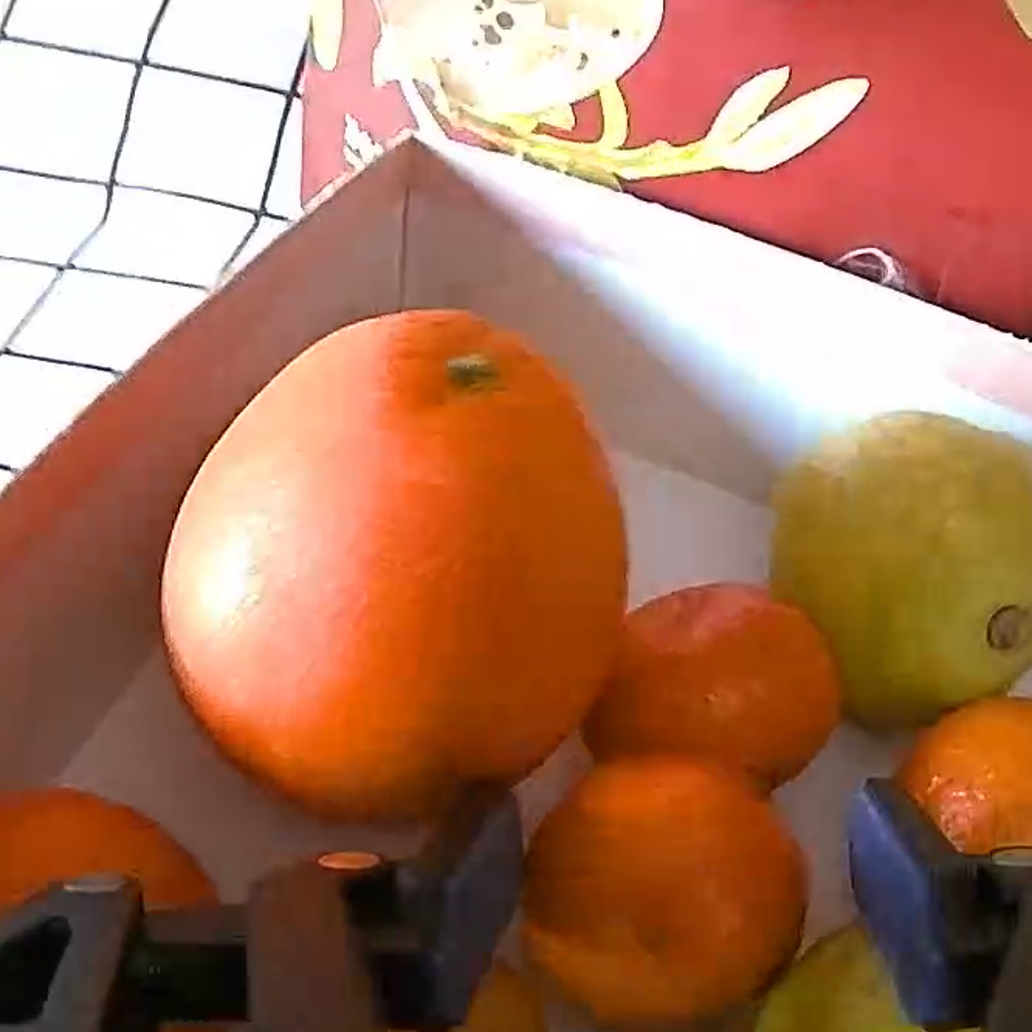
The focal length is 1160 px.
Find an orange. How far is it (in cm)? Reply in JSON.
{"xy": [663, 884], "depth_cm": 16.2}
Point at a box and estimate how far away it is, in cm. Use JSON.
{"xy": [715, 352], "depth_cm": 24.6}
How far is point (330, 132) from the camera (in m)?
0.300
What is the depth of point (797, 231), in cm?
24.1
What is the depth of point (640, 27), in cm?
22.3
